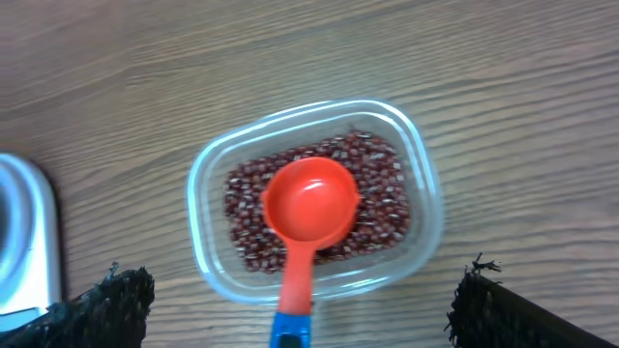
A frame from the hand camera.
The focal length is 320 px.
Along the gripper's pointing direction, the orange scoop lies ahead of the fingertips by 13.9 cm.
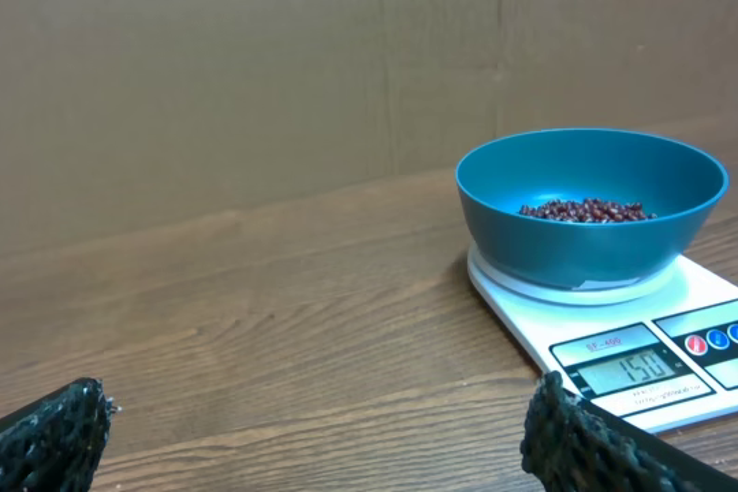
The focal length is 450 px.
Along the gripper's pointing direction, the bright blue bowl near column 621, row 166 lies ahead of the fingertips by 28.4 cm.
